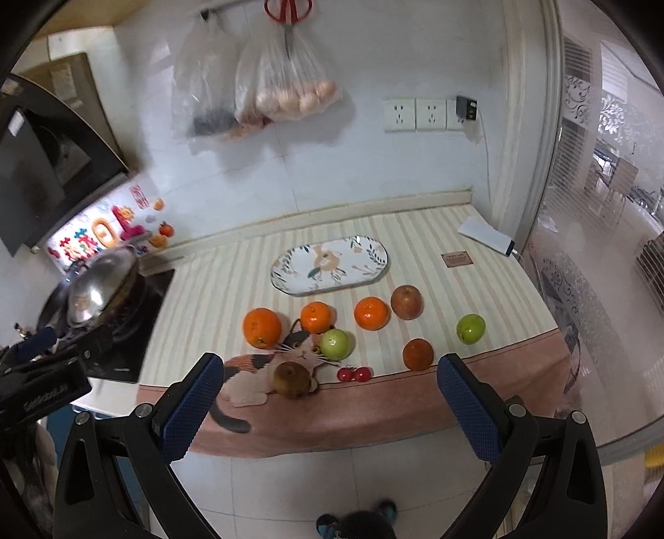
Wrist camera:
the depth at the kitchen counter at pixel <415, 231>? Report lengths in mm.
about 669 millimeters

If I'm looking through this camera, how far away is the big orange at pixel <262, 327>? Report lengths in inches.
about 18.0 inches

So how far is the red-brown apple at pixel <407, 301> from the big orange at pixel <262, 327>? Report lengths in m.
about 0.271 meters

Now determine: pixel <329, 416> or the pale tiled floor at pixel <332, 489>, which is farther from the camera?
the pale tiled floor at pixel <332, 489>

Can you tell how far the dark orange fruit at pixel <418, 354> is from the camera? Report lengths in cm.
about 39.5 centimeters

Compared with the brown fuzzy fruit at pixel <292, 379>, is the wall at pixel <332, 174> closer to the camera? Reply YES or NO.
NO

